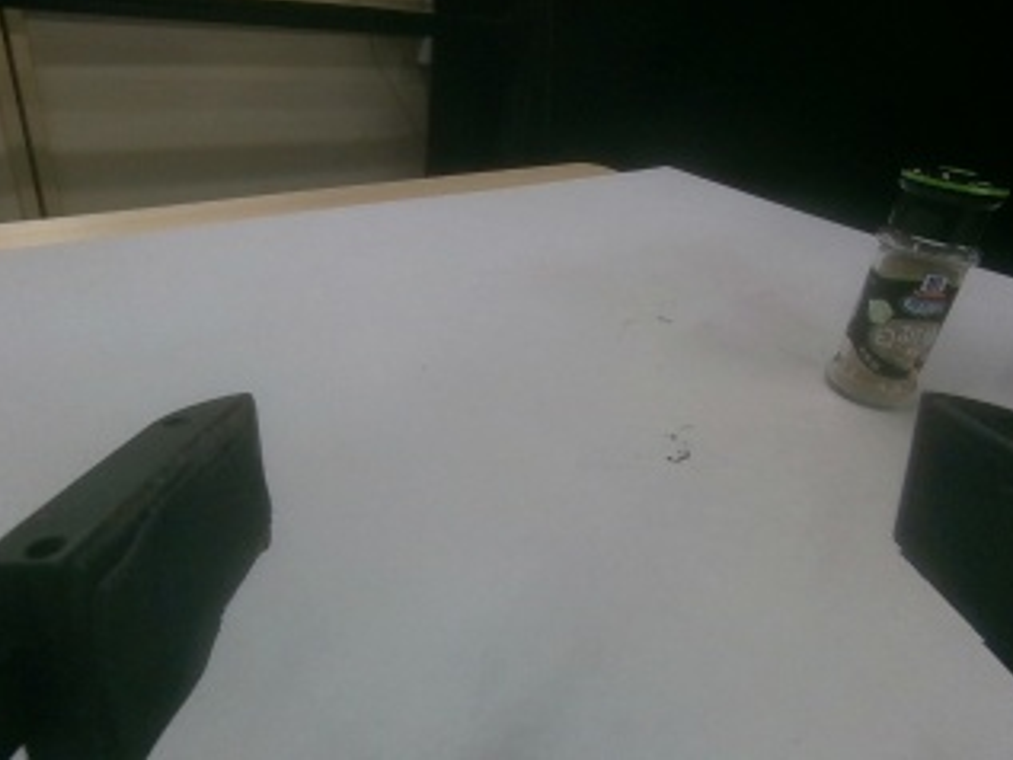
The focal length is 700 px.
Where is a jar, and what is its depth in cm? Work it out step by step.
Position in the image: (915, 288)
Endpoints: (860, 404), (958, 172)
Apparent span = √((958 - 860)² + (404 - 172)²) = 252 px
Real span ≈ 11.1 cm
Distance = focal length × real span / apparent span = 700 × 11.1 / 252 = 30.8 cm
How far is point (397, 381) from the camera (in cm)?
29.3
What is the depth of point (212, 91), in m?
1.430
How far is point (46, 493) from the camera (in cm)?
21.0
